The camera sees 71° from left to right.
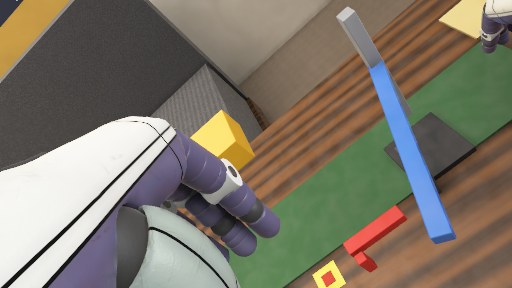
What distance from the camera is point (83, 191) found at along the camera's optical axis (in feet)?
0.237

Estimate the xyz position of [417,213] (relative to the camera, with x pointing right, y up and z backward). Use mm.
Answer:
(323, -139, -715)

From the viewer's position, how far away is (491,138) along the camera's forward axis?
2.303 ft

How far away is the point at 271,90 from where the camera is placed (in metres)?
2.523

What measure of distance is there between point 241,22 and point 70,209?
260.5 cm

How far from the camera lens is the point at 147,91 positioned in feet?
6.906

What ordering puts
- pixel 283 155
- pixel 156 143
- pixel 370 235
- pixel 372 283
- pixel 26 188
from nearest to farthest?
pixel 26 188
pixel 156 143
pixel 370 235
pixel 372 283
pixel 283 155

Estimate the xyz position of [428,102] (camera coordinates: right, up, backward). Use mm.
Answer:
(393, 95, -815)

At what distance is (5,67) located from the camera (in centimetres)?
216.7

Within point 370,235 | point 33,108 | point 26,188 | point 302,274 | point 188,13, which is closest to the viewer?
point 26,188

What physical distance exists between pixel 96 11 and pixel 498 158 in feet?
5.887

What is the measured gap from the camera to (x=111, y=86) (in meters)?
2.020

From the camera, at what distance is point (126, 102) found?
2.105m

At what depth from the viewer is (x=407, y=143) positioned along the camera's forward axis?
46.5 centimetres

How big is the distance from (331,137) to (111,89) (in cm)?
151.4

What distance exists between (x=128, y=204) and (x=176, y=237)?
0.016 metres

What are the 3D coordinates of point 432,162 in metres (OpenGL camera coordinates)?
(0.360, -0.038, -0.730)

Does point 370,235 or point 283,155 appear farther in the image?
point 283,155

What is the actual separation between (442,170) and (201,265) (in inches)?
28.93

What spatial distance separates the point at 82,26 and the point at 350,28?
1679 millimetres

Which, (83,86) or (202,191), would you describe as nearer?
(202,191)

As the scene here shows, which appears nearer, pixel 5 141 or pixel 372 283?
pixel 372 283

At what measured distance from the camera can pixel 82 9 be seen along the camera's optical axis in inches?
68.69
